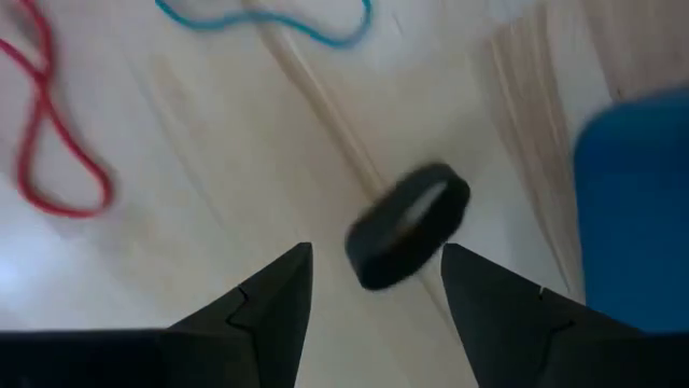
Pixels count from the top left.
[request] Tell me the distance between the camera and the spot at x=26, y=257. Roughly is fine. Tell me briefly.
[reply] Roughly 147 mm from the viewpoint.
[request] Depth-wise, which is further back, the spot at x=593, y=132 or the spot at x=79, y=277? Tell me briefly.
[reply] The spot at x=79, y=277 is further.
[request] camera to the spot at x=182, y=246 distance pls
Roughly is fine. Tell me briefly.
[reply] Around 147 mm.
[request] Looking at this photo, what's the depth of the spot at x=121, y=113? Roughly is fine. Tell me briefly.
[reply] 130 mm.
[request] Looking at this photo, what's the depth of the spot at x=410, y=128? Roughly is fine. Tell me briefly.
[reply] 135 mm, roughly.
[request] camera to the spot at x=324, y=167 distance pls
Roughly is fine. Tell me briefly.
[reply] 139 mm.
